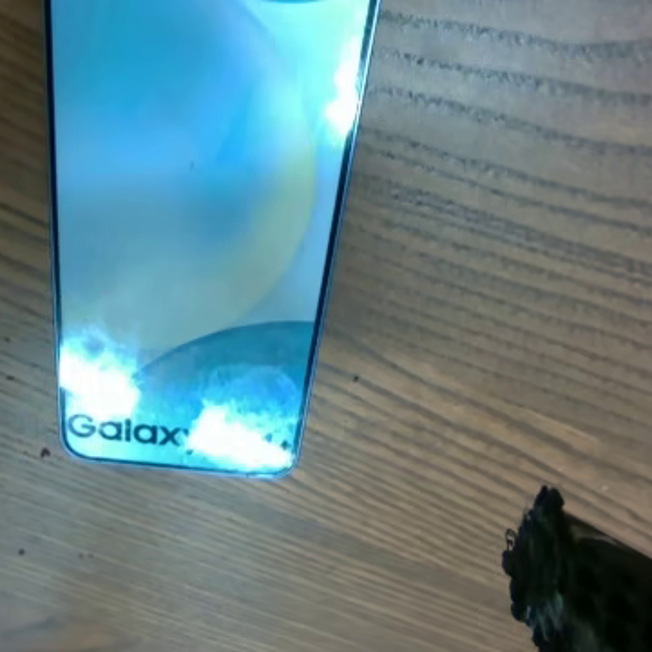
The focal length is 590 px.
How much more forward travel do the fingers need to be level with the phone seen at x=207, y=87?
3.0 in.
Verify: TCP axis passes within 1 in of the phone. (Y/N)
N.
